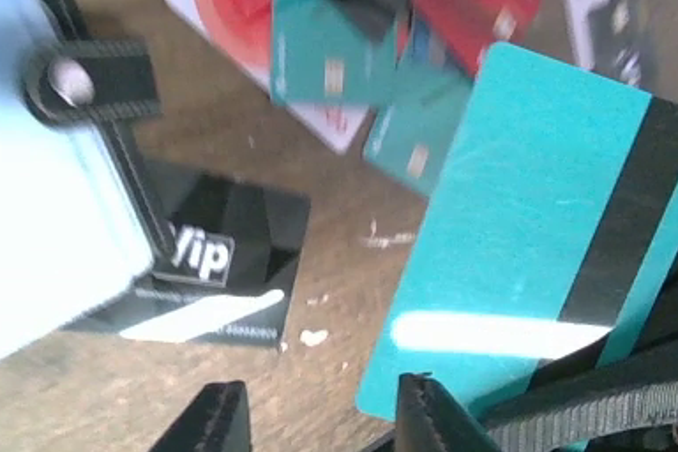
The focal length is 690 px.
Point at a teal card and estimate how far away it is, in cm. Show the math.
Location: (542, 235)
Edge pixels: (490, 405), (612, 81)
Span in pixels = √((612 - 490)² + (405 - 81)²) = 346 px
Physical span ≈ 7.5 cm
Distance = focal length · physical span / span in pixels = 690 · 7.5 / 346 = 15.0 cm
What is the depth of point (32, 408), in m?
0.194
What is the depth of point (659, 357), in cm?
14.6
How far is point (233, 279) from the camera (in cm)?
22.8
